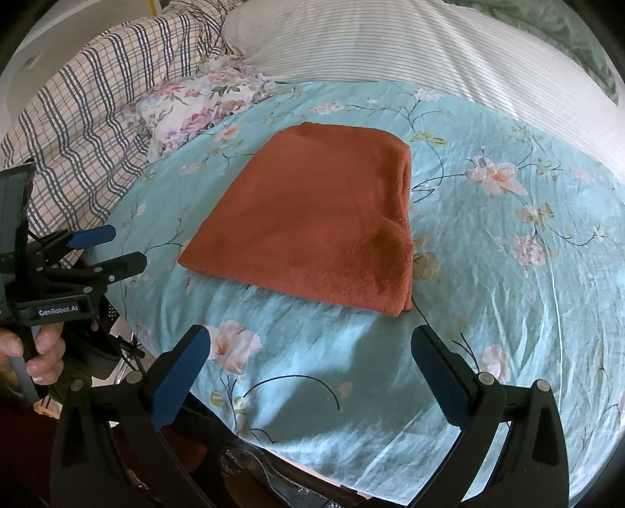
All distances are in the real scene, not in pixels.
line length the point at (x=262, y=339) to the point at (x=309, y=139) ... 30 cm
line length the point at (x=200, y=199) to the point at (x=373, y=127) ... 32 cm
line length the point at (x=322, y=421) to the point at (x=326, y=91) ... 62 cm
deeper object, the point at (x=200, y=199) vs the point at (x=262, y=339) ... The point at (x=200, y=199)
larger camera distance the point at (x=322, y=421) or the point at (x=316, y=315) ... The point at (x=316, y=315)
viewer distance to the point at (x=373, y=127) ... 37 cm
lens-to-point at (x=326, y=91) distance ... 48 cm
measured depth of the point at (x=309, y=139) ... 34 cm
